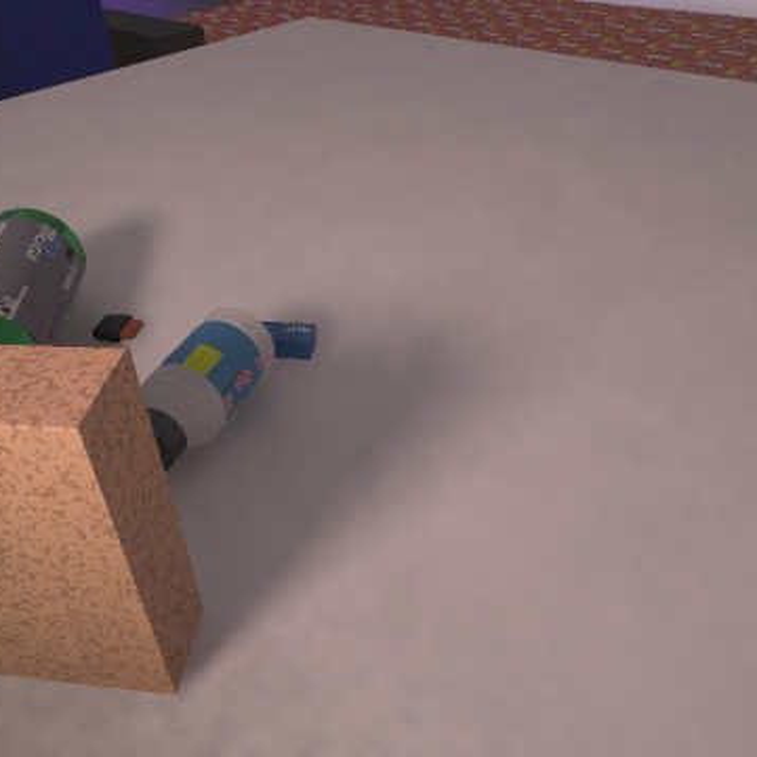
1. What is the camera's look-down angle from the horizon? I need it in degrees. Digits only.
38
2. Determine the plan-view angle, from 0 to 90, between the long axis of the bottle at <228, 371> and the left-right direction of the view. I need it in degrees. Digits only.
71
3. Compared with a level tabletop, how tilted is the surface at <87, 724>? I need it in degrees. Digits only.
0
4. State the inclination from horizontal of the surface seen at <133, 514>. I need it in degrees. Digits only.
90
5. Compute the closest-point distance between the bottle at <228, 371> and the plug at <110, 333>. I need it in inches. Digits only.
2.5
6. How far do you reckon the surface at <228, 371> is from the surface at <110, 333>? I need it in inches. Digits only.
5.0
